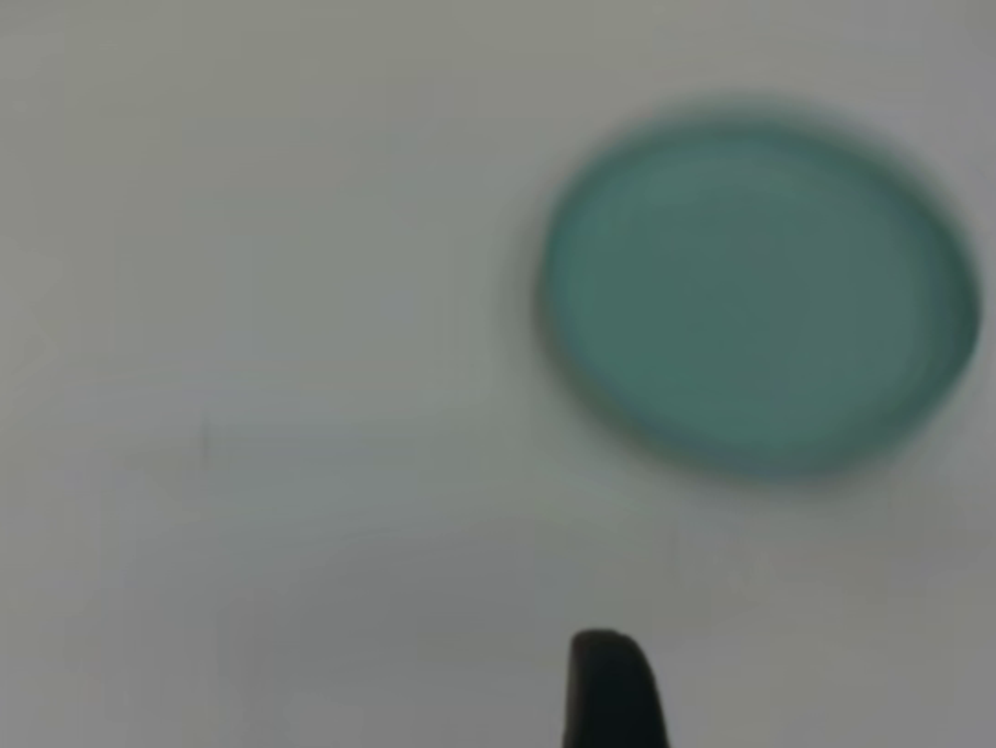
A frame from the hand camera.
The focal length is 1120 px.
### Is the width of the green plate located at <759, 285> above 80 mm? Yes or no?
yes

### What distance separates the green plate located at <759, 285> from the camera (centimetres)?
approx. 53.4 cm

